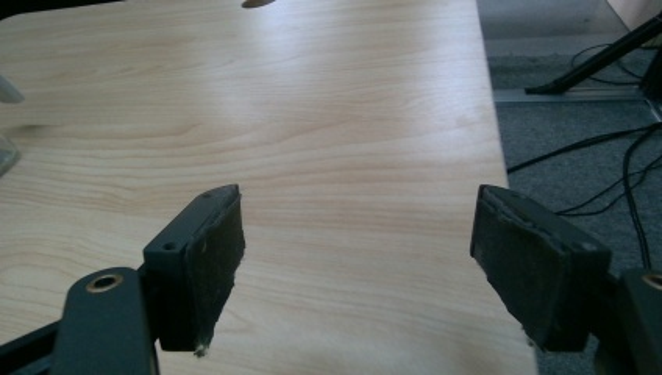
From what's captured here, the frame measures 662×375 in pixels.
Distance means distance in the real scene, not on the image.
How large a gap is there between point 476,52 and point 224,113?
0.193m

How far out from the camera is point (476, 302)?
0.128 metres

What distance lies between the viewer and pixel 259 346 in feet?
0.428

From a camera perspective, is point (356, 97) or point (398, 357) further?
point (356, 97)

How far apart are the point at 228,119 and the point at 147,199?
8.0 cm

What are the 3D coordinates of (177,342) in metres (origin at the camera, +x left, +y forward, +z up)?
(0.032, 0.071, -0.033)

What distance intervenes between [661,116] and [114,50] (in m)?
1.596

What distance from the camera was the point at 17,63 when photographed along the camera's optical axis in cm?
42.3

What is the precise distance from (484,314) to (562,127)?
1379mm

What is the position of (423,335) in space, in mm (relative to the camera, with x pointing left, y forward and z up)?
(-34, 123, -54)

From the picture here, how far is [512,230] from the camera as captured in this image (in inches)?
3.15

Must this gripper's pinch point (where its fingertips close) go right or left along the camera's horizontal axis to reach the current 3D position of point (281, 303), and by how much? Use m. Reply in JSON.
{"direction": "left", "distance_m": 0.029}

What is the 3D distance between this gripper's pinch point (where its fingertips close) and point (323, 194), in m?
0.068

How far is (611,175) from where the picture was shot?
103.8cm

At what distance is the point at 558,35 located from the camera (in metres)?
1.647

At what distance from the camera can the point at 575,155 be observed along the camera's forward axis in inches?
44.16

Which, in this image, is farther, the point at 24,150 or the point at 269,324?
the point at 24,150

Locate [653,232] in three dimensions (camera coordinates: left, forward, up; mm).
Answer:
(-849, 888, -118)

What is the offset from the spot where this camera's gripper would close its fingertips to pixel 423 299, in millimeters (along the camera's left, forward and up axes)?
(-28, 20, -37)

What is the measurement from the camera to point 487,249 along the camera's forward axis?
0.091 meters

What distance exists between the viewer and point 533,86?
141.1 cm

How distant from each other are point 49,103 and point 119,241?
23.5 centimetres

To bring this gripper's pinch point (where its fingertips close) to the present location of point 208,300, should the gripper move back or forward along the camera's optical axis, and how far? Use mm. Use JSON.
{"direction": "back", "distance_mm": 37}

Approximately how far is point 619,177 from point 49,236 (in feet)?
4.398

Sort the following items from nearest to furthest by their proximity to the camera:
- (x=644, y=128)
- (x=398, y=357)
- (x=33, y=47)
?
(x=398, y=357)
(x=33, y=47)
(x=644, y=128)

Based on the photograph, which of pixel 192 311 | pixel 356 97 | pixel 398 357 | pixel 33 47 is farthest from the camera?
pixel 33 47
